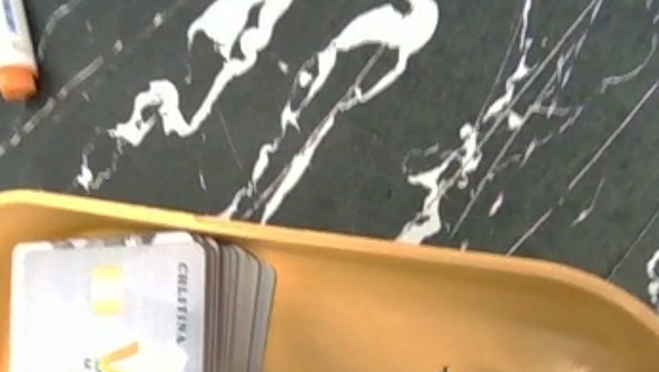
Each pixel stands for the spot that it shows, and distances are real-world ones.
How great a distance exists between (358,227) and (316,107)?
1.31 inches

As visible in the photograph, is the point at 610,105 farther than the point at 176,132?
No

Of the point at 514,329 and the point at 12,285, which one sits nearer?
the point at 514,329

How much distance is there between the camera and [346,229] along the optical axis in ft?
0.670

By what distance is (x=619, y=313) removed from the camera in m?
0.146

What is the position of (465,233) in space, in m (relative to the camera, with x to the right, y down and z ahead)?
(0.031, 0.011, 0.192)

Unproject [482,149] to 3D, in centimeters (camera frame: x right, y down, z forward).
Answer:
(3.5, -0.8, 19.5)

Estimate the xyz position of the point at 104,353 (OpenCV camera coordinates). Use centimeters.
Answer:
(-5.3, 4.0, 19.1)

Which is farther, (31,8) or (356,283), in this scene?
(31,8)

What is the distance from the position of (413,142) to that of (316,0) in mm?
47

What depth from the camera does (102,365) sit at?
7.51 inches

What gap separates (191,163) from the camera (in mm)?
225

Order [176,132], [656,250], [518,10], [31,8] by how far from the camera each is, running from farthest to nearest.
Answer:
[31,8]
[176,132]
[518,10]
[656,250]

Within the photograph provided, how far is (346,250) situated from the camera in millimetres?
168

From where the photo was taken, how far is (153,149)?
0.758 feet

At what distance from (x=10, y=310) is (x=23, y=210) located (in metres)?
0.028

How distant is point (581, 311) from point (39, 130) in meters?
0.167

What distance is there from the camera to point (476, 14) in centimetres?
20.2

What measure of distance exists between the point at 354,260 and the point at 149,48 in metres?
0.094

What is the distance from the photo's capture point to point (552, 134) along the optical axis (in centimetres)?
19.0

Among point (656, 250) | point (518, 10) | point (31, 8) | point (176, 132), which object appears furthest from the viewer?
point (31, 8)

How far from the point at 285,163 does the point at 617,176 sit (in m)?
0.080

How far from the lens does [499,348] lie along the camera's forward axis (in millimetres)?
179
